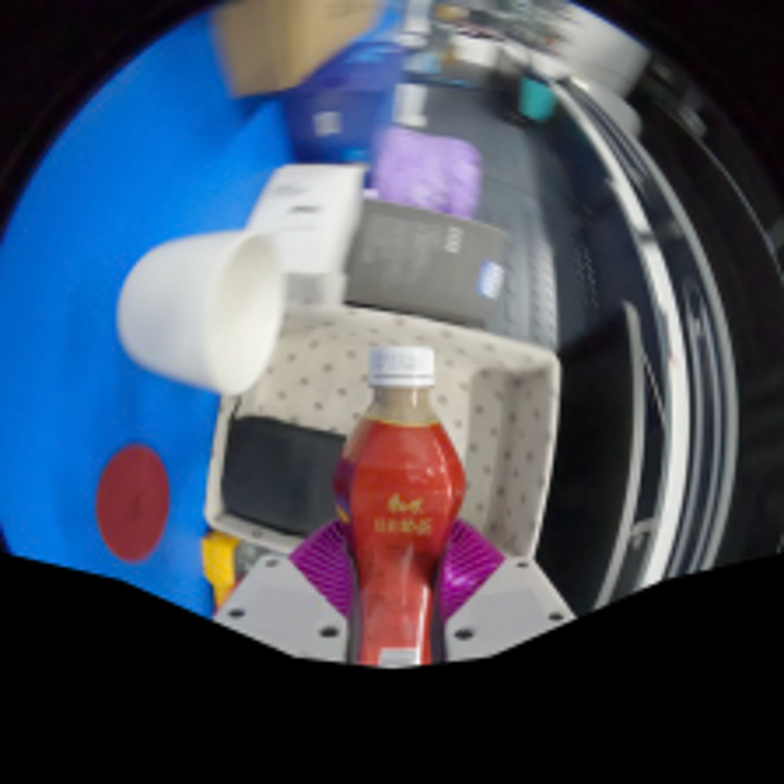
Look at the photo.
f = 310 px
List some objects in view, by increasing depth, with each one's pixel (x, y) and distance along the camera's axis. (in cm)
white cup: [204, 309]; 10.2 cm
yellow black object: [218, 547]; 23.9 cm
white box: [309, 211]; 25.1 cm
black pouch: [278, 474]; 27.1 cm
dark gray box: [411, 260]; 35.5 cm
purple package: [414, 169]; 36.2 cm
beige polka dot bin: [498, 400]; 38.0 cm

